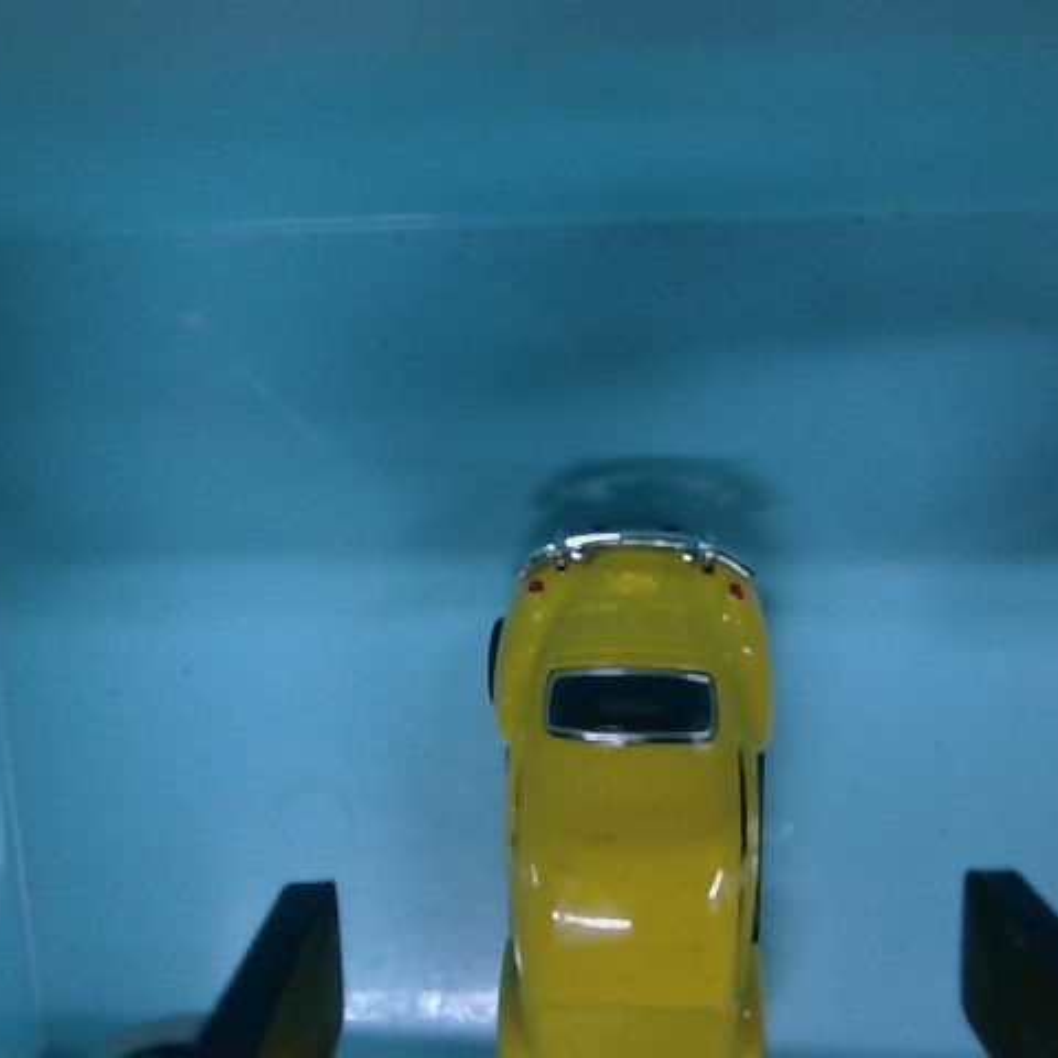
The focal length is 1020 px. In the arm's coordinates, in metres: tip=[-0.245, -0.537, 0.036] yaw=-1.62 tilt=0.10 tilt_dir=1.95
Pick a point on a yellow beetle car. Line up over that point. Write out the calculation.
Yellow beetle car: at (635, 838)
Going straight down, the gripper lands at: (646, 903)
Error right in the picture ~ -0.001 m
Error up in the picture ~ 0.010 m
Picture right, in the arm's axes = (cos(yaw), sin(yaw)) = (cos(-1.62), sin(-1.62)) = (-0.049, -0.999)
Picture up, in the arm's axes = (-sin(yaw), cos(yaw)) = (0.999, -0.049)
Move = error right * picture right + error up * picture up = -0.001 * (-0.049, -0.999) + 0.010 * (0.999, -0.049) = (0.010, 0.001) m
Goal = tip + move = (-0.245, -0.537) + (0.010, 0.001) = (-0.235, -0.536) m
Length of the move = sqrt(0.010**2 + 0.001**2) = 0.010 m
Lined up before moving (within 0.02 m)? 0.010 < 0.02, so yes
